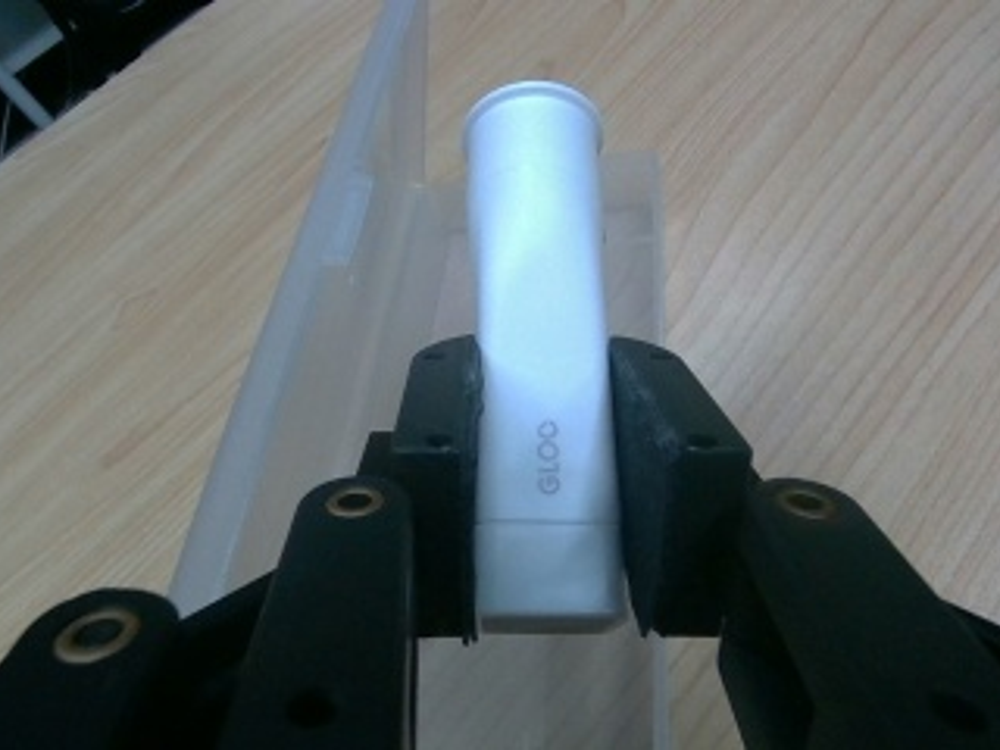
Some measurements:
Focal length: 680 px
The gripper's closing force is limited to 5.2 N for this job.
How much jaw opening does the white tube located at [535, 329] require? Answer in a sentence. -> Width-wise, the white tube located at [535, 329] comes in at 1.8 cm.
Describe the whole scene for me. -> A black two-fingered gripper is holding a white tube with grey lettering on it. Below the tube is a clear, frosted plastic container on a light wood-grain surface. Some dark, indistinct things are visible beyond the edge of the surface in the top left corner.
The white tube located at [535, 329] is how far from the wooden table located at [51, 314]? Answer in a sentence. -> The segment joining the wooden table located at [51, 314] and the white tube located at [535, 329] has a length of 24.8 cm.
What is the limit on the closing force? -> The closing force is limited to 5.2 N.
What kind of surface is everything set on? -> It is a light surface with a wood-grain pattern.
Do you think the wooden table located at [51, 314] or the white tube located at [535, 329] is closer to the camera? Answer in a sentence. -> Measured from the camera, the closer of the wooden table located at [51, 314] and the white tube located at [535, 329] is the white tube.
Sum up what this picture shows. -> A black gripper holds a white tube above a translucent plastic container on a wood-grain surface.
